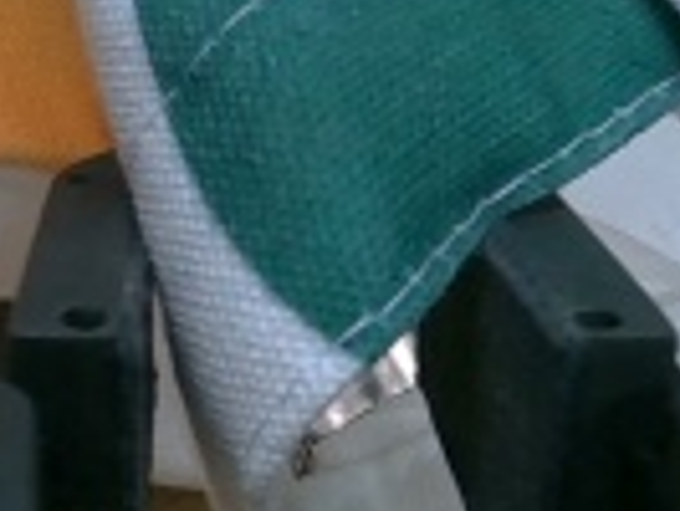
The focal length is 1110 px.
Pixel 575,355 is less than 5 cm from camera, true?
no
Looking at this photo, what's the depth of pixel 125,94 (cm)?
9.1 cm or so.
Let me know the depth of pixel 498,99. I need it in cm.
Somewhere near 8.8 cm.
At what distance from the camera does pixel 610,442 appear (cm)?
7.9 cm, roughly.
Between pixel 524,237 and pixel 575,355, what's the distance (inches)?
Just about 0.5 in.
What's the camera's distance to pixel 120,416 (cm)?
Roughly 7.8 cm.
